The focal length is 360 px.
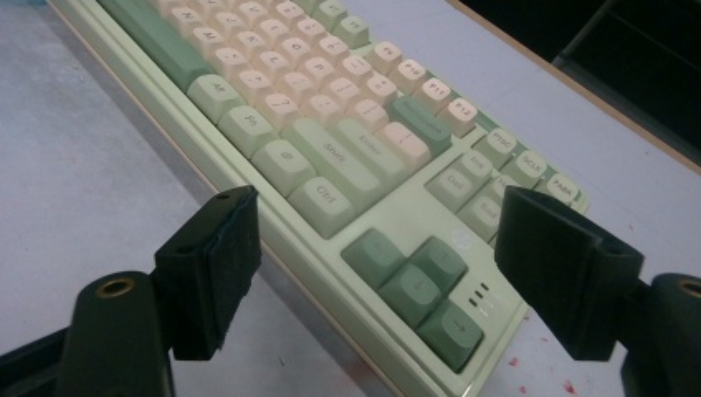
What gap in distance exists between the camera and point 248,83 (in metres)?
0.17

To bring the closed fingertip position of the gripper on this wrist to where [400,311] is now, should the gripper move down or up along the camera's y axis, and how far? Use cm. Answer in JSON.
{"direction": "down", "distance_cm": 3.3}

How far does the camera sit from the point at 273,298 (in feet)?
0.46

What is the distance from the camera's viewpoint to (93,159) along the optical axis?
0.15m

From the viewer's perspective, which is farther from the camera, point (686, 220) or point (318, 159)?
point (686, 220)

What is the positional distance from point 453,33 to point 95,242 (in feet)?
1.18

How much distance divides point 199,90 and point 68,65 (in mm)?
78

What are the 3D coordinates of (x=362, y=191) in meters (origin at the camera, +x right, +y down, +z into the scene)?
(0.005, -0.003, 0.146)

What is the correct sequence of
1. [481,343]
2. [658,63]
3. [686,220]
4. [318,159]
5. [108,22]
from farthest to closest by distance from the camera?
[658,63] → [686,220] → [108,22] → [318,159] → [481,343]

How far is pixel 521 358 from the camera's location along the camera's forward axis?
0.16 m

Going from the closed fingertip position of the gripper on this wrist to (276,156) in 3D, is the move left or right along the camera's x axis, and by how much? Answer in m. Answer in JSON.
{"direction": "left", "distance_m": 0.038}

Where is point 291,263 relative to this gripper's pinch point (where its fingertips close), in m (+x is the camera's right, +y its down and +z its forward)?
(-0.031, 0.018, 0.024)

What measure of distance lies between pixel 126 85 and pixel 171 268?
0.14 meters

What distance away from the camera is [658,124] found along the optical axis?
1.35 meters

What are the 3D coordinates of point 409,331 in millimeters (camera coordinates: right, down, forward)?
(20, 46, 123)

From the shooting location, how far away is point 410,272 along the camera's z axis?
0.428 ft

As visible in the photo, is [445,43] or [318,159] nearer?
[318,159]

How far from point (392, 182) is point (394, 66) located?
0.288 ft

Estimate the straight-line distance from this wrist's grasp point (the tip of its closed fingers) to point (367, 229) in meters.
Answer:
0.03

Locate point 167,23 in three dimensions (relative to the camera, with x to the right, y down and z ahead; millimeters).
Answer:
(-91, -87, 179)

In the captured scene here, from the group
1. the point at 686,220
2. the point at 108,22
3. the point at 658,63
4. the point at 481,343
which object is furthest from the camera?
the point at 658,63

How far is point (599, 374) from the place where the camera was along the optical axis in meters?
0.17

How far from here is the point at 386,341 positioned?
0.12 meters

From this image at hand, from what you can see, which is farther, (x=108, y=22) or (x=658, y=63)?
(x=658, y=63)

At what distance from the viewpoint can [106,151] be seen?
0.15 m

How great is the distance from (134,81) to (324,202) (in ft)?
0.35

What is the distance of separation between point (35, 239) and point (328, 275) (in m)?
0.10
